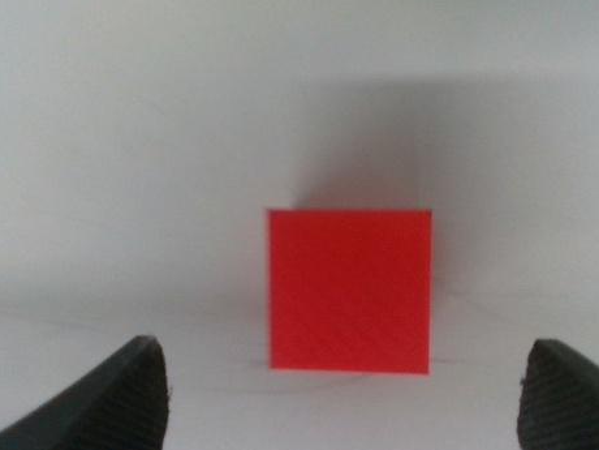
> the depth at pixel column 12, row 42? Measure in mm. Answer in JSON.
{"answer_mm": 250}
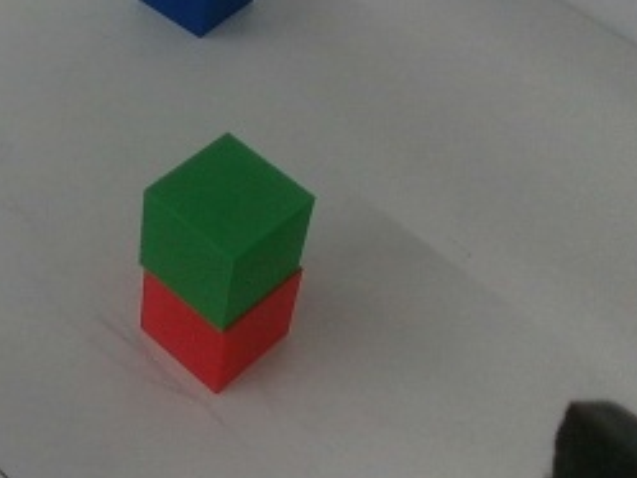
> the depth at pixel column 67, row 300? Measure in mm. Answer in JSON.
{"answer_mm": 550}
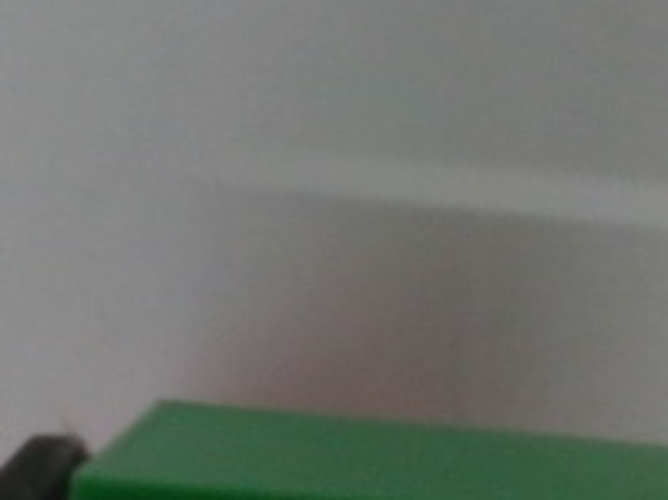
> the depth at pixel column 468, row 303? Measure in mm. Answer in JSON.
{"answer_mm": 246}
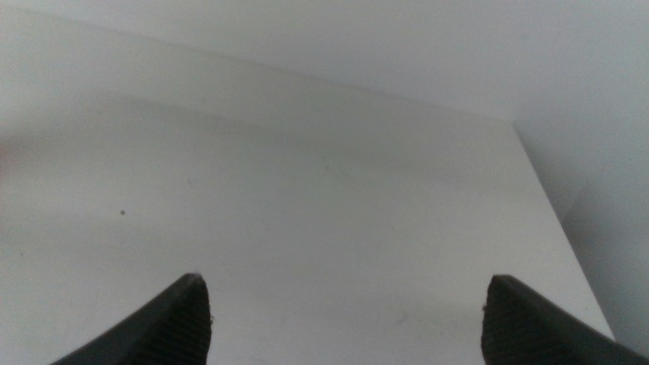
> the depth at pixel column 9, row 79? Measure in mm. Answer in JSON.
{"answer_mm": 446}
